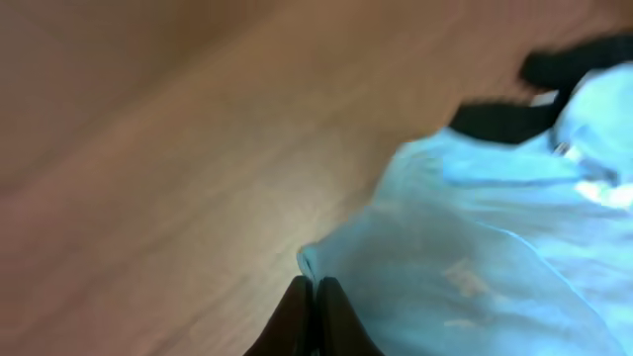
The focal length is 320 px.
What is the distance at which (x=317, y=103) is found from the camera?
0.352 m

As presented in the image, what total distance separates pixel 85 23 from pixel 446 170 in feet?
1.372

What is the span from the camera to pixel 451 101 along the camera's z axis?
0.340 m

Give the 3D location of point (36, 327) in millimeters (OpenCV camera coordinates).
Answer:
(-289, 157, 331)

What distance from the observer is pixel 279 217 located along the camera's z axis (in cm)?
33.2

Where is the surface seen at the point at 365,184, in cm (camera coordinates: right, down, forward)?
(5.3, 0.8, 33.1)

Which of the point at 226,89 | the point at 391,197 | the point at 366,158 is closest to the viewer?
the point at 391,197

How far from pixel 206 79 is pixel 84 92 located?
14.0 cm

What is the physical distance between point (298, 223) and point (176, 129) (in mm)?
175

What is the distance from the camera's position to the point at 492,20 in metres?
0.354

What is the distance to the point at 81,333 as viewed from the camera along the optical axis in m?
0.326

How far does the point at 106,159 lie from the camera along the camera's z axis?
0.361 m

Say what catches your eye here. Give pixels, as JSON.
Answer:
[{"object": "blue cloth", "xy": [475, 267]}]

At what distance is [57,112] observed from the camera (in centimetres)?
36.2

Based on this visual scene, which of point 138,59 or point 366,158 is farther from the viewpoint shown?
point 138,59

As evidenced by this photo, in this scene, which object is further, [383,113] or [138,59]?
[138,59]

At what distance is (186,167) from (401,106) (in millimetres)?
242

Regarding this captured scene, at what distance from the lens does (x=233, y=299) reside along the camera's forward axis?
320mm
